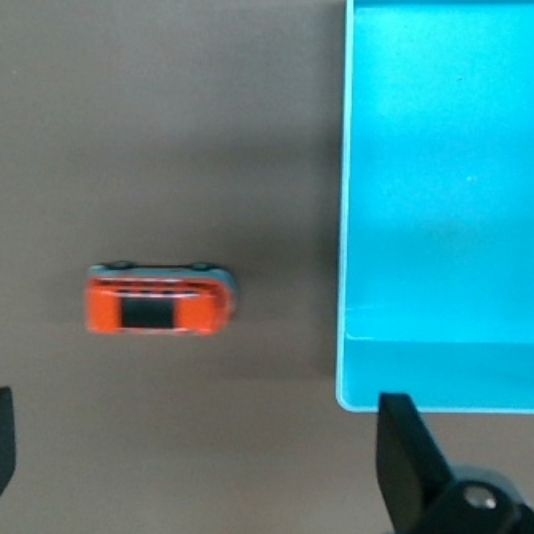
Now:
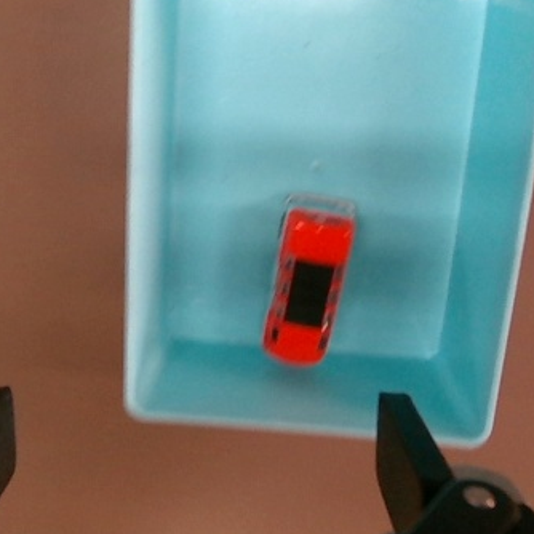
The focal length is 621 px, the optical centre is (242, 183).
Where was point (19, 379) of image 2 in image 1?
[202, 384]
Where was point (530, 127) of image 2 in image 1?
out of view
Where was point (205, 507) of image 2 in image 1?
[372, 490]
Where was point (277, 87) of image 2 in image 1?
[434, 111]
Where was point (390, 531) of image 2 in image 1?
on the gripper
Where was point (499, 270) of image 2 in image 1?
out of view
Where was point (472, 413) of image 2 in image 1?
out of view
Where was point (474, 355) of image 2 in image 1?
out of view
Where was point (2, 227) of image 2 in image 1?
[187, 249]
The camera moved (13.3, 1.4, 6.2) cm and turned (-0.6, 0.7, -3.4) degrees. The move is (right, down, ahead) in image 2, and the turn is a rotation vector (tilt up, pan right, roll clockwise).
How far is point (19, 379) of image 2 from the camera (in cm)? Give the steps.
In image 1: (202, 384)
Lens distortion: small
Without the rotation = (202, 384) rotated by (0.6, -0.7, 3.4) degrees = (183, 374)
Disparity in x = 183 - 19 = 164 px
Pixels from centre = 183 - 242 = -59 px
Depth = (focal length * move right - pixels from centre * move ahead) / disparity = (621 * 13.3 - (-59) * 6.2) / 164 = (8259.3 - (-365.8)) / 164 = 8625.1 / 164 = 52.6 cm
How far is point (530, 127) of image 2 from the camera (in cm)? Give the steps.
In image 1: out of view, so can't triangulate
Depth by eye: about 36.5 cm
